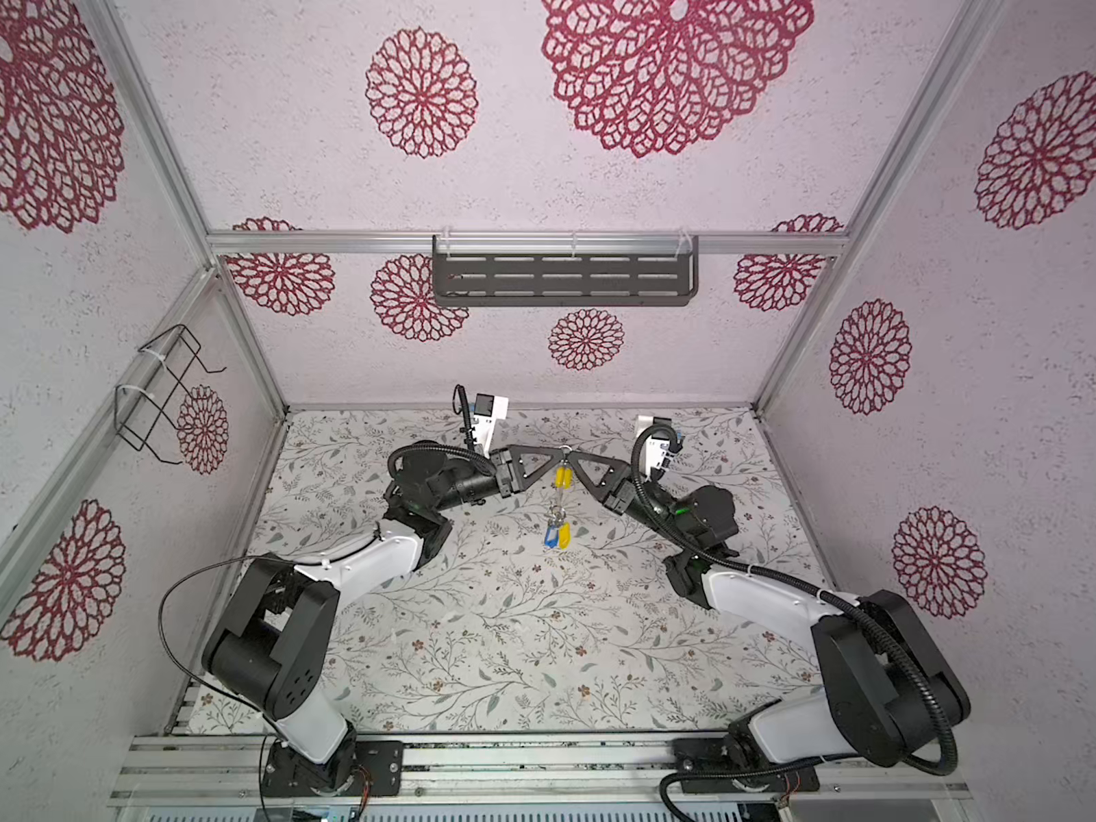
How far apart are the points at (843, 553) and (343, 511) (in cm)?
101.4
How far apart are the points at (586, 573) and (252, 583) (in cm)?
63.1
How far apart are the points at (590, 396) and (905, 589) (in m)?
0.723
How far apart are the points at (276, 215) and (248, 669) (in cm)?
79.8
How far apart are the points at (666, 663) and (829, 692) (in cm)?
40.0
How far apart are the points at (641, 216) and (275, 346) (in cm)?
81.6
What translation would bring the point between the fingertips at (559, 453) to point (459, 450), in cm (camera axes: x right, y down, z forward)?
-13.2, -0.2, -16.2
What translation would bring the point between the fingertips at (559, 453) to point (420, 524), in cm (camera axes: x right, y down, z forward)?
-19.1, 9.4, -5.9
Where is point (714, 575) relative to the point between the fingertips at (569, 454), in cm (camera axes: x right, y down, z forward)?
16.6, 15.0, -10.0
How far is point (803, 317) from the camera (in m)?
1.076
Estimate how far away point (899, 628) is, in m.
0.462
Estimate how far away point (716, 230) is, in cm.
95.2
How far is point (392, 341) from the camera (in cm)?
114.2
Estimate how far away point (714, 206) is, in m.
0.915
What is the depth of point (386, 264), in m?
0.998
